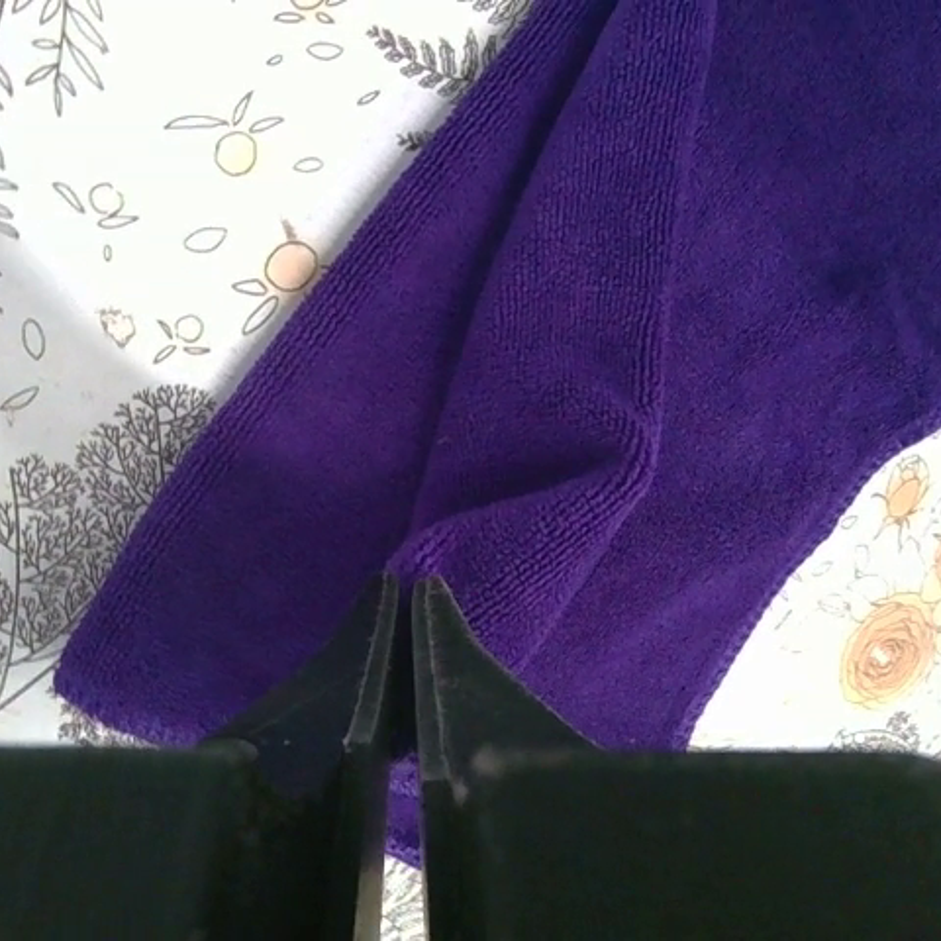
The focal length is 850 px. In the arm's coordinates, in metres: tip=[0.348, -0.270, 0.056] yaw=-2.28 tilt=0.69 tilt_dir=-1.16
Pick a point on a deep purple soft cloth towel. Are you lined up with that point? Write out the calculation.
Deep purple soft cloth towel: at (667, 298)
Where the gripper would land if lowered straight down: (346, 524)
Gap right in the image ≈ 0.063 m
Gap up in the image ≈ 0.048 m
Image right, in the arm's axes = (cos(yaw), sin(yaw)) = (cos(-2.28), sin(-2.28)) = (-0.651, -0.759)
Image up, in the arm's axes = (-sin(yaw), cos(yaw)) = (0.759, -0.651)
Move = gap right × image right + gap up × image up = 0.063 × (-0.651, -0.759) + 0.048 × (0.759, -0.651) = (-0.005, -0.079) m
Target = tip + move = (0.348, -0.270) + (-0.005, -0.079) = (0.343, -0.349) m
Length of the move = √((-0.005)² + (-0.079)²) = 0.079 m
Lined up (within 0.02 m)? 0.079 ≥ 0.02, so no
